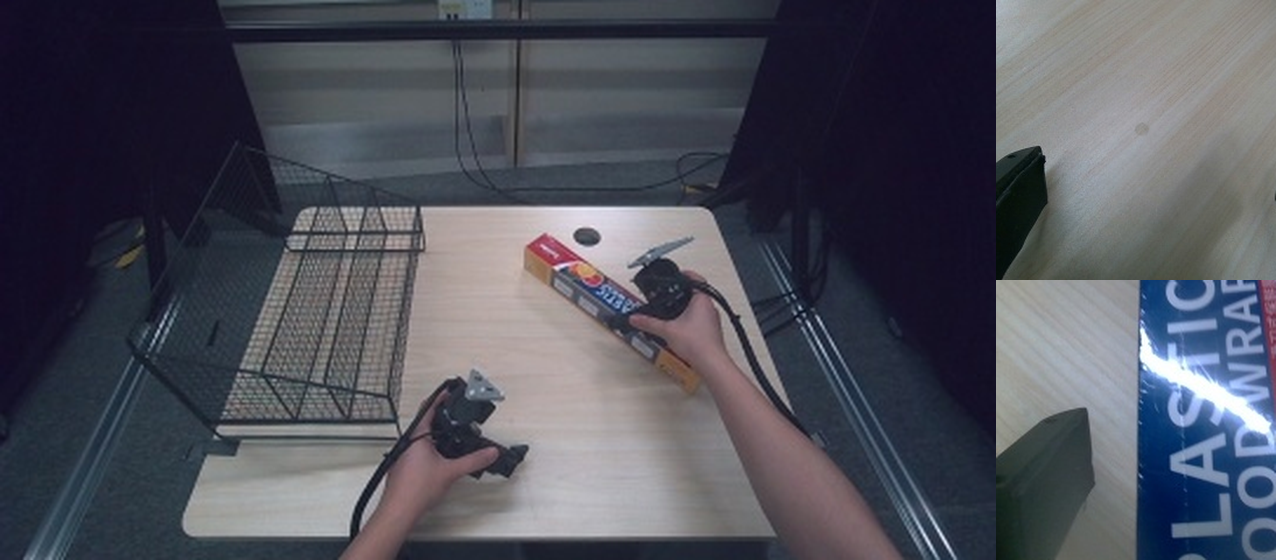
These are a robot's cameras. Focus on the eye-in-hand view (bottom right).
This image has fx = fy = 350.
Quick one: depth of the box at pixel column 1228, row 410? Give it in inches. around 3.4 inches
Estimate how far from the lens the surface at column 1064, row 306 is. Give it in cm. around 16.6 centimetres
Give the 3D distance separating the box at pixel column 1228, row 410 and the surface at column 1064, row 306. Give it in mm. around 108 millimetres
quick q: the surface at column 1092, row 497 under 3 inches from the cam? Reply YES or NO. NO
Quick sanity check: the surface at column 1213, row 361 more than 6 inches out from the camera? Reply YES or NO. NO
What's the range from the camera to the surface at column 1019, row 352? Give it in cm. around 16.2 centimetres
